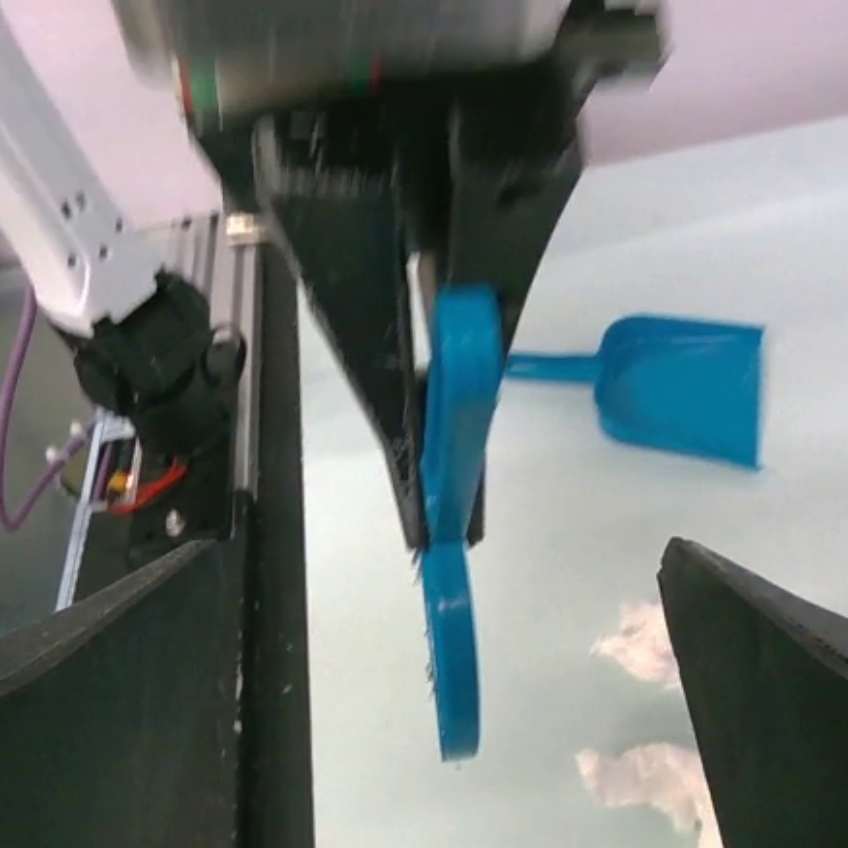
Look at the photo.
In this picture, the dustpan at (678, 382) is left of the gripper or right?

right

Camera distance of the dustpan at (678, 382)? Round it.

approx. 55 centimetres

